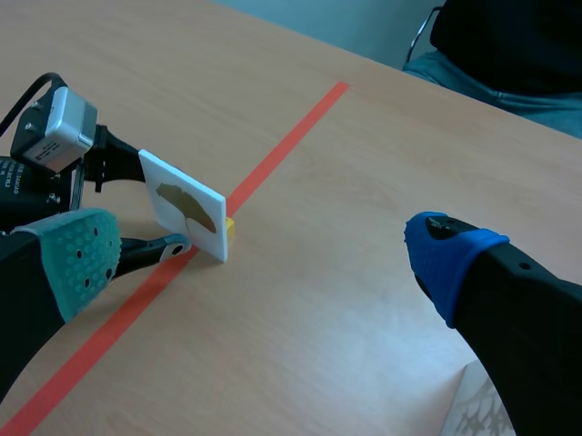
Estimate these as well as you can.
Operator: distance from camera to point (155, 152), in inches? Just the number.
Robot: 17.5
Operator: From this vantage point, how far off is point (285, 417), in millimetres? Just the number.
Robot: 285
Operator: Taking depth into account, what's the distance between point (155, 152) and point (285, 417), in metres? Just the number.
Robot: 0.335
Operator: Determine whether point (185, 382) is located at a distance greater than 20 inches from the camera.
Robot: nope
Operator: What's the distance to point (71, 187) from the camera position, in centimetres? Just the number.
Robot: 26.5
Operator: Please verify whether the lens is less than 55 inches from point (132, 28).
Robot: yep
